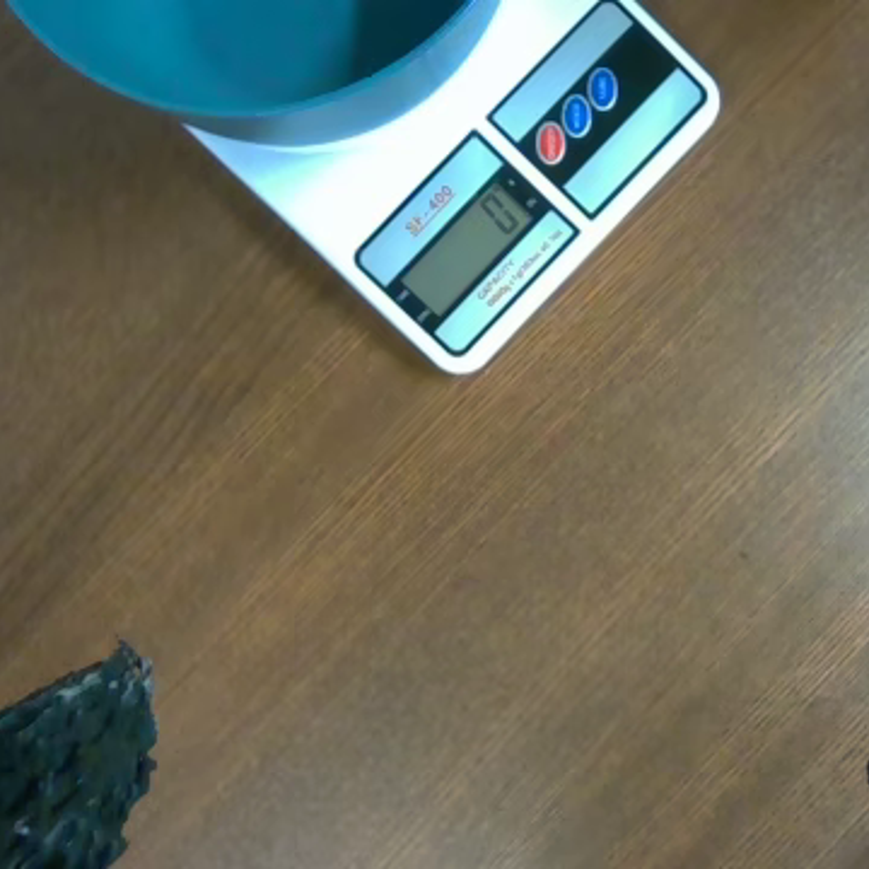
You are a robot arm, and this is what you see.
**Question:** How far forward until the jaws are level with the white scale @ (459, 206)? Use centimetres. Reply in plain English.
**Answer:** In the gripper's forward direction, the gap from the tips to the white scale @ (459, 206) measures 23.3 centimetres.

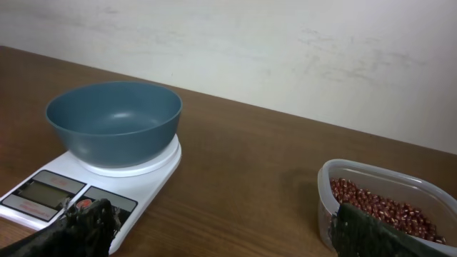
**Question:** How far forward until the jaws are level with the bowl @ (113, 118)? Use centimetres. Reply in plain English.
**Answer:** In the gripper's forward direction, the gap from the tips to the bowl @ (113, 118) measures 27.9 centimetres.

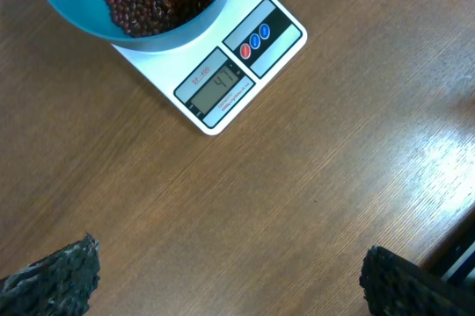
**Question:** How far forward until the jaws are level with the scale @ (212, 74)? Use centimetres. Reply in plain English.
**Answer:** In the gripper's forward direction, the gap from the tips to the scale @ (212, 74) measures 23.2 centimetres.

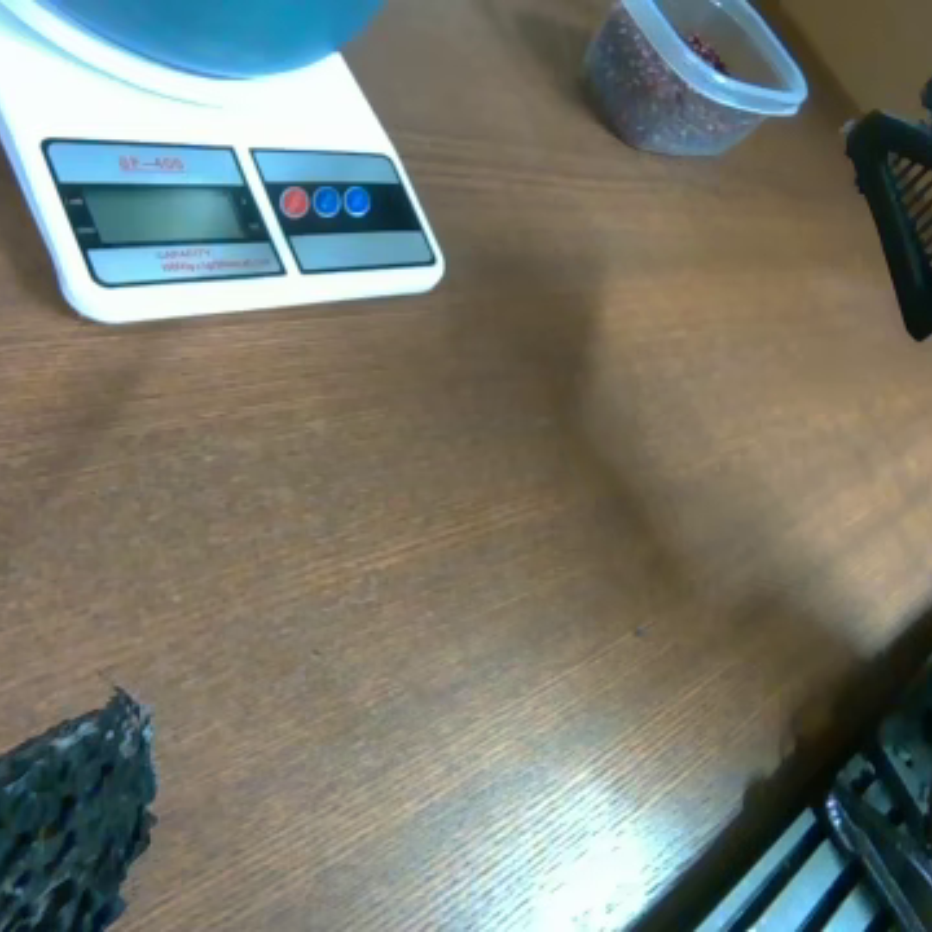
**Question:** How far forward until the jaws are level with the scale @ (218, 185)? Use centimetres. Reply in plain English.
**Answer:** In the gripper's forward direction, the gap from the tips to the scale @ (218, 185) measures 25.0 centimetres.

